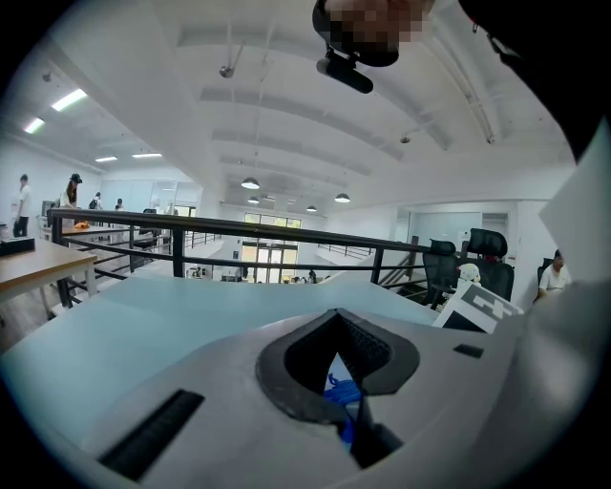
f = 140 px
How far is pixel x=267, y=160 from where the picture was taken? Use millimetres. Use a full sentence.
From the lens, pixel x=267, y=160 is about 4853 millimetres away.
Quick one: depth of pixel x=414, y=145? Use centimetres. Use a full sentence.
The distance from the camera to pixel x=414, y=145 is 294.7 centimetres.
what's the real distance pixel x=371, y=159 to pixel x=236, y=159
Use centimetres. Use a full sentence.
The direct distance between pixel x=371, y=159 and pixel x=236, y=159 works out to 486.5 centimetres.
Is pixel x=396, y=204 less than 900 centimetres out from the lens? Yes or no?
yes
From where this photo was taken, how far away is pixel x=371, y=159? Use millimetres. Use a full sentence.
From the viewpoint of this photo, pixel x=371, y=159 is 4174 millimetres away.
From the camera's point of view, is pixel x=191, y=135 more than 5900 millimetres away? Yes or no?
no
